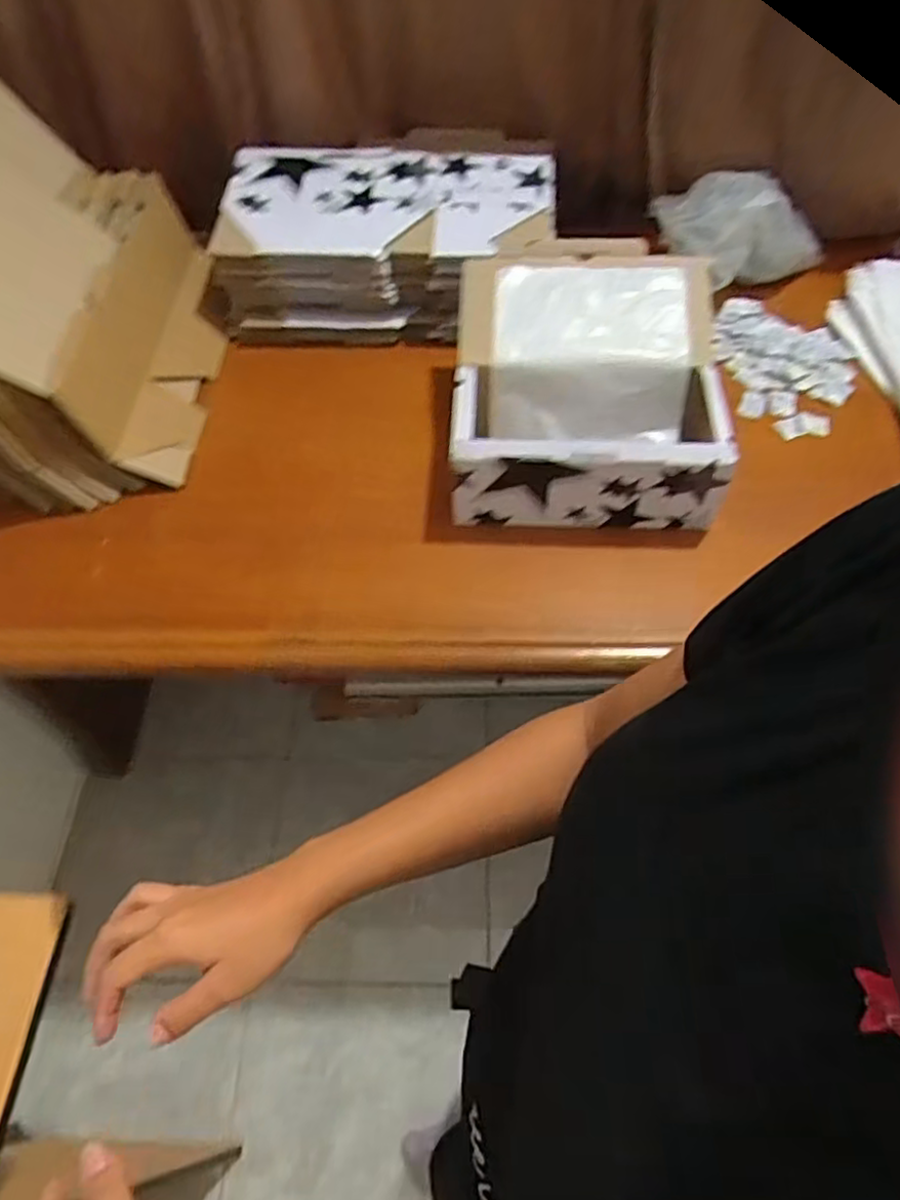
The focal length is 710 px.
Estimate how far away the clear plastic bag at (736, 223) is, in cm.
96.7
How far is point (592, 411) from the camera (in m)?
0.742
